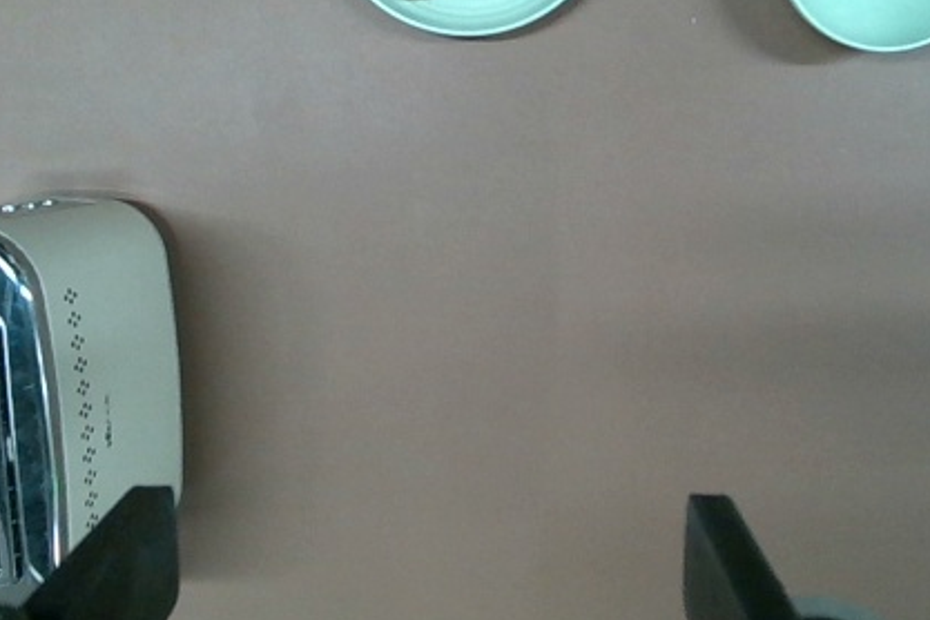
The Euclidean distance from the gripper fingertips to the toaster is 37.3 centimetres.
